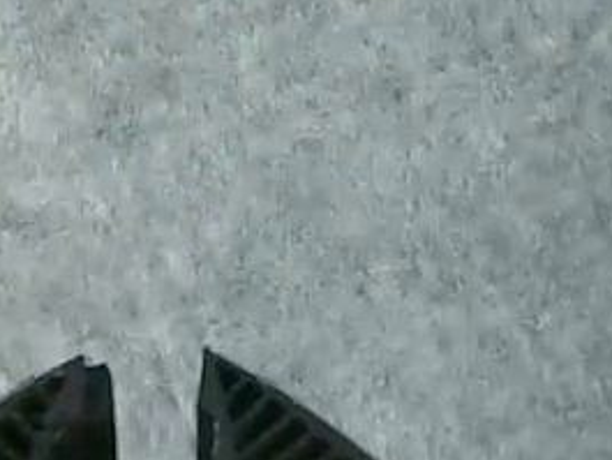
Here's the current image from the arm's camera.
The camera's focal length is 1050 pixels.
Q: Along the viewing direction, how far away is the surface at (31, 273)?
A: It's about 26.6 cm away.
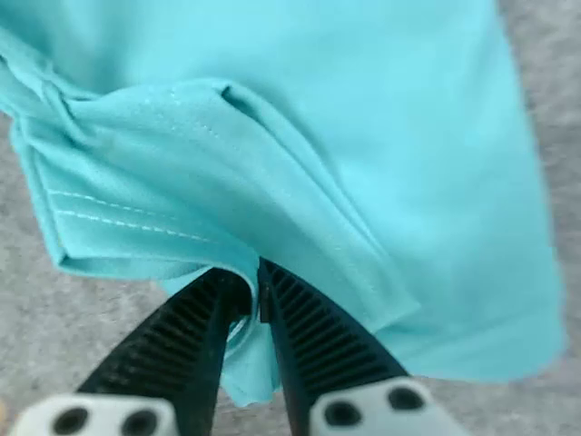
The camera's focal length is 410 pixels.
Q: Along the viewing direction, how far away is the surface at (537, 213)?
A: It's about 13.5 cm away.
